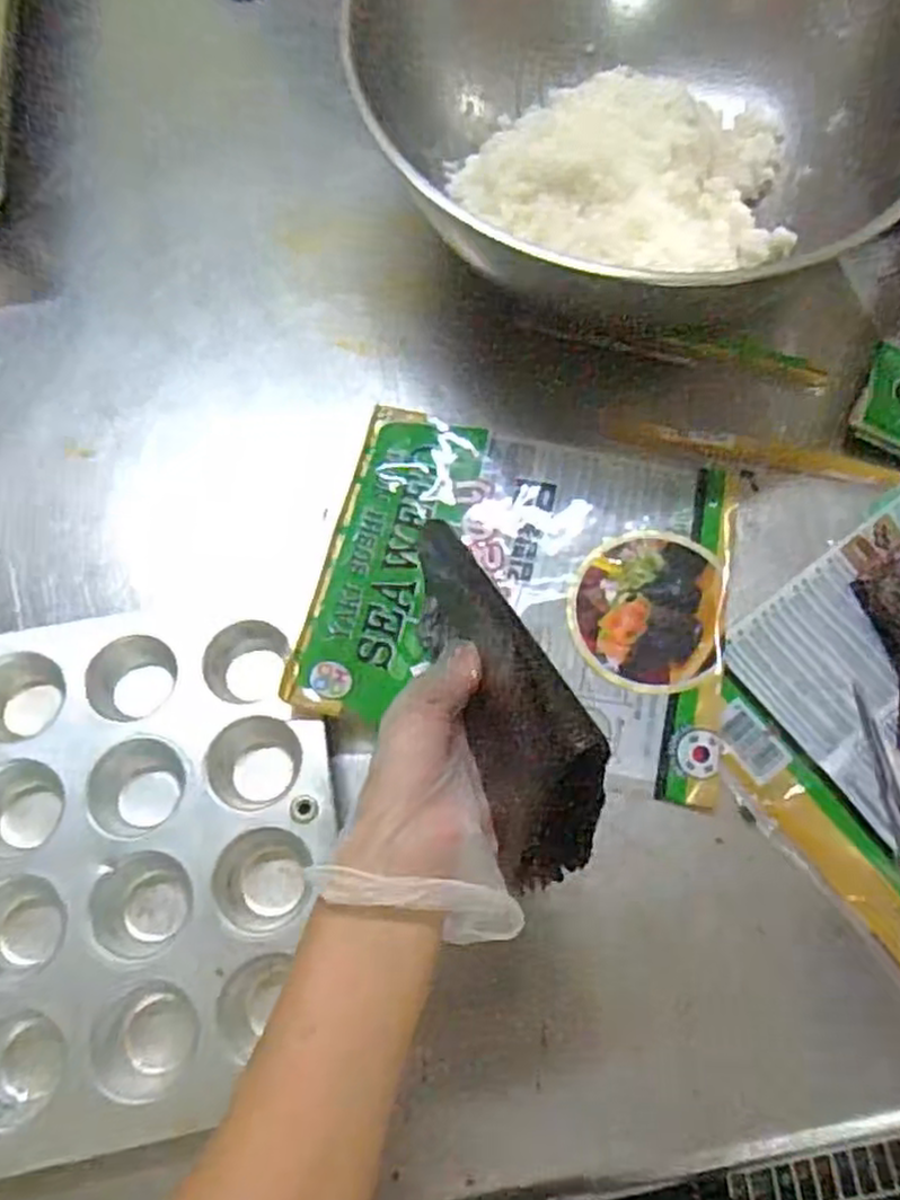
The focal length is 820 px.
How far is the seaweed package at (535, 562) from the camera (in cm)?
45.7
